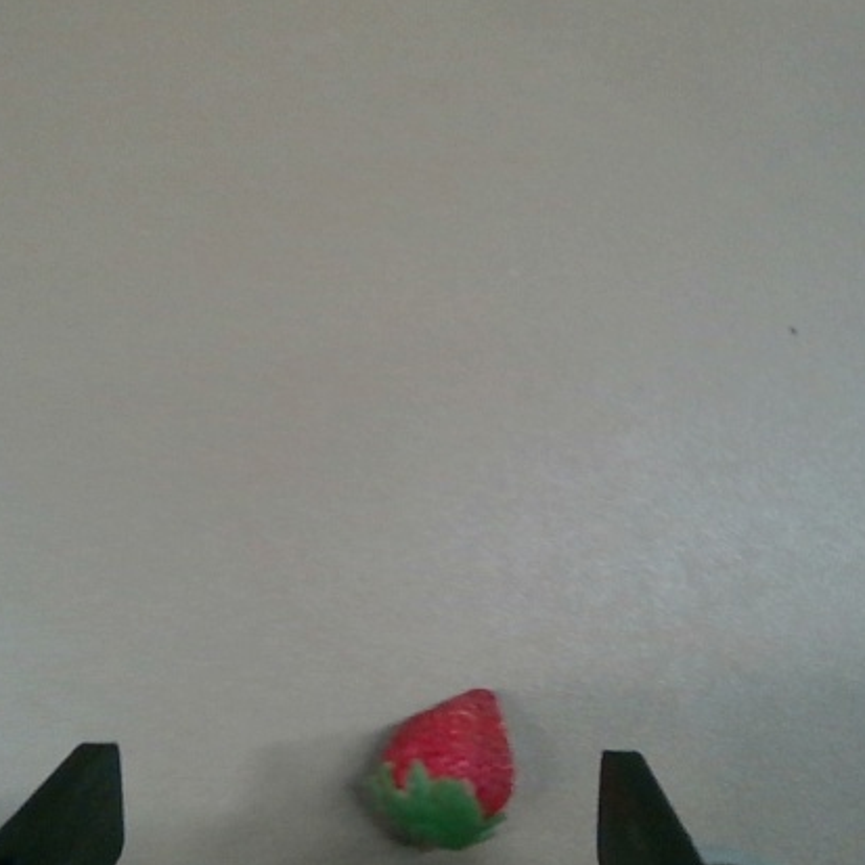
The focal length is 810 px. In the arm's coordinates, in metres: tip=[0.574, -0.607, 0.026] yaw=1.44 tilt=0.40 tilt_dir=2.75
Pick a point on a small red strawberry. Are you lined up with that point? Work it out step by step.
Small red strawberry: pixel (440, 786)
Spot straight below the gripper: (357, 789)
Gap right in the image ≈ 0.016 m
Gap up in the image ≈ 0.001 m
Image right, in the arm's axes = (cos(yaw), sin(yaw)) = (cos(1.44), sin(1.44)) = (0.130, 0.991)
Image up, in the arm's axes = (-sin(yaw), cos(yaw)) = (-0.991, 0.130)
Move = gap right · image right + gap up · image up = 0.016 · (0.130, 0.991) + 0.001 · (-0.991, 0.130) = (0.001, 0.016) m
New position = tip + move = (0.574, -0.607) + (0.001, 0.016) = (0.575, -0.591) m
Distance to move = √(0.001² + 0.016²) = 0.016 m
Lined up (within 0.02 m)? 0.016 < 0.02, so yes
